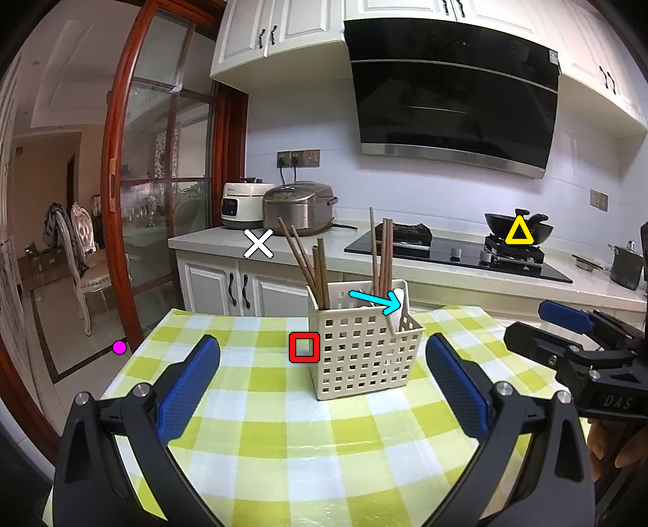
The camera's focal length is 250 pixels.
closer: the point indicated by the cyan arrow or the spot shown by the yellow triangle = The point indicated by the cyan arrow.
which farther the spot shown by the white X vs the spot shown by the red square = The spot shown by the white X.
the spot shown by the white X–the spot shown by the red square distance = 0.510 metres.
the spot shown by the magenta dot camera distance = 1.324 metres.
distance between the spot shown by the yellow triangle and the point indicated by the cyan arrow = 0.649 metres.
